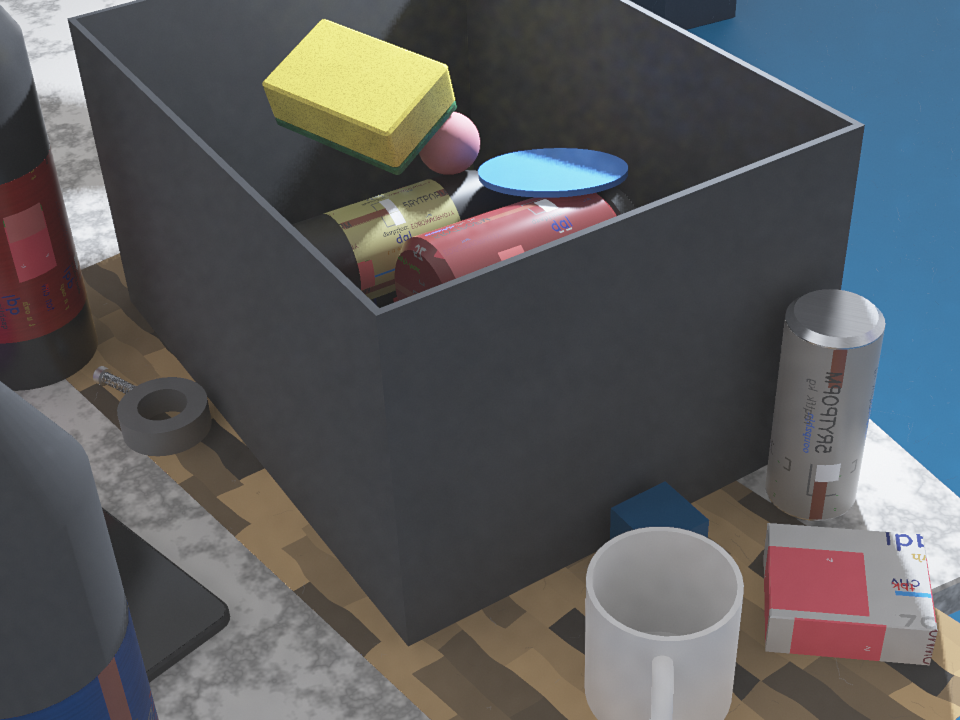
Tell which is farther away: the bolt near (111, 380) or the box near (848, 594). Answer: bolt
Along the viewing direction, how far away is the ball near (452, 146)? Give it in centimeters. Answer: 88.8
How far back from the lens is the spot at pixel (1, 360)? Give it in centimeters. Answer: 94.6
What's the z-distance of the spot at pixel (226, 640) from the camera? Give it in centimeters. Answer: 77.8
Estimate the camera's range to the spot at pixel (326, 501). Give it in centimeters. Answer: 80.2
How far off is the spot at pixel (538, 241) from whoever took this picture? Give it in centimeters. Answer: 81.7
I want to know how far the spot at pixel (547, 371) is from the camera. Give it in centimeters. Answer: 71.9
